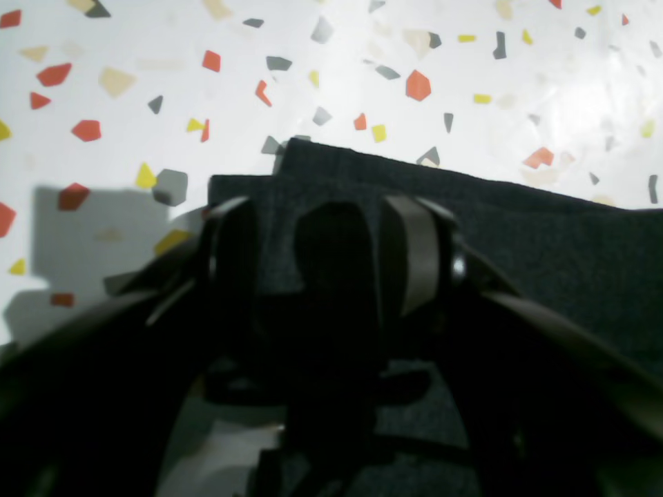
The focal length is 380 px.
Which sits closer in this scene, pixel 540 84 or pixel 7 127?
pixel 7 127

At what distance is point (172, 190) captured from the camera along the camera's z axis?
0.137 metres

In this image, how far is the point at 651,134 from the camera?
0.630 feet

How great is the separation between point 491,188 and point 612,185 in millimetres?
74

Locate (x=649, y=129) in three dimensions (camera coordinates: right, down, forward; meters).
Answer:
(0.163, -0.061, 0.192)

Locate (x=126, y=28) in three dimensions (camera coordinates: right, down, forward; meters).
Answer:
(-0.080, -0.086, 0.145)

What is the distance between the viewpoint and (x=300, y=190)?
0.439 feet

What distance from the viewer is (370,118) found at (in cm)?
15.9

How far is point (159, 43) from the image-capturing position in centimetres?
14.6

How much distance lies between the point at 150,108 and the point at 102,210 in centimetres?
4.3

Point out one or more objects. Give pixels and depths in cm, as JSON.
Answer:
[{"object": "T-shirt", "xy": [568, 235], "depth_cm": 15.1}]

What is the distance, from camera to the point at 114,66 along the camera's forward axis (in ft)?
0.464

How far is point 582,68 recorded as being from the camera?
18.9cm

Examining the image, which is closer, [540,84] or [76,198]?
[76,198]

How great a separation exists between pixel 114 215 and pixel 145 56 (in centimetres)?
6.4

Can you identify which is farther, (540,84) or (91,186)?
(540,84)

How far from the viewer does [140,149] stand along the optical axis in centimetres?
13.8

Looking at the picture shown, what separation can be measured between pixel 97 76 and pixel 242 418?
0.135 m
